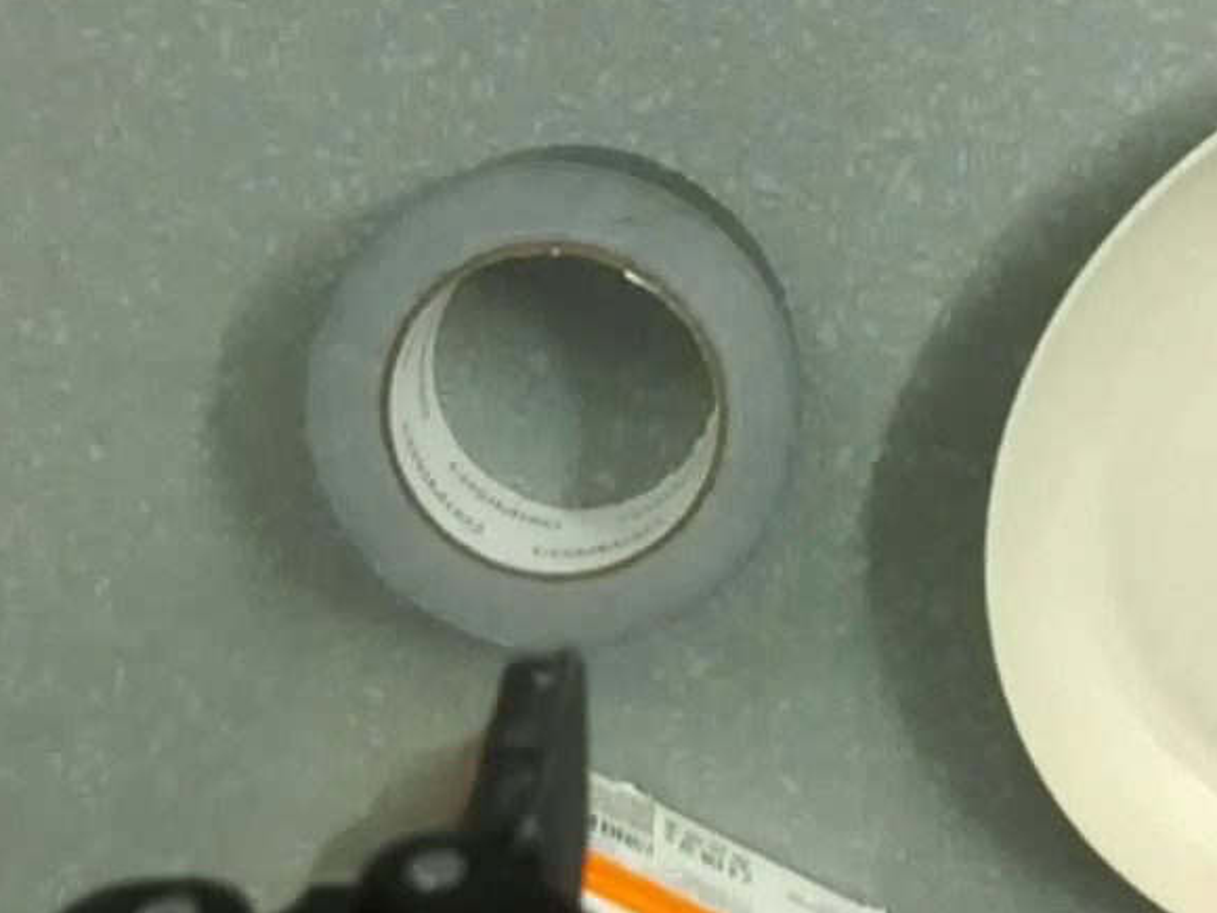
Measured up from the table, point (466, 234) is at 2 inches.
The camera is 16 inches above the table.
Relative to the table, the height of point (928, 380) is 0 inches.
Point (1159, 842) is 1 inch above the table.
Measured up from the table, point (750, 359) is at 2 inches.
